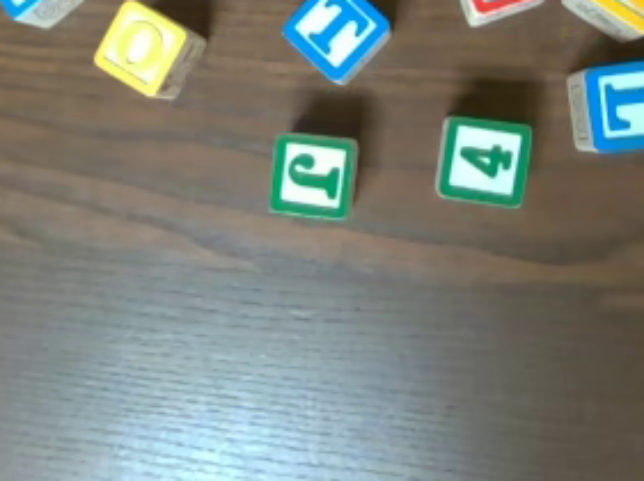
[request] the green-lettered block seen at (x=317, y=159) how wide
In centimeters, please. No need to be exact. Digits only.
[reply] 3
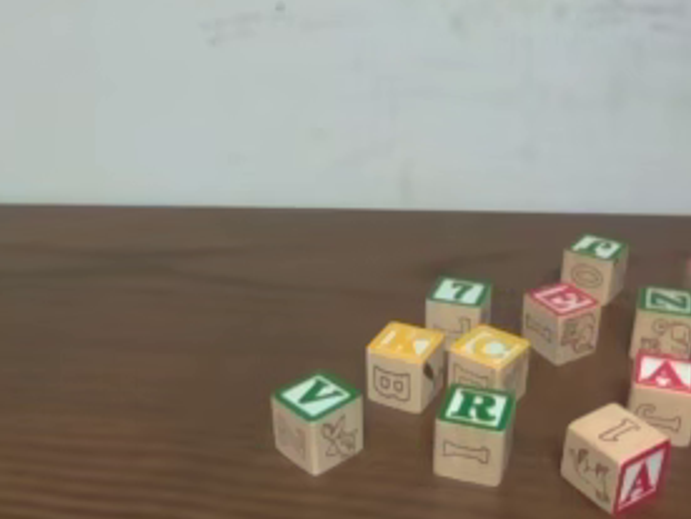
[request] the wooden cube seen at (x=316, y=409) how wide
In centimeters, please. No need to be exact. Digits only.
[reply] 4
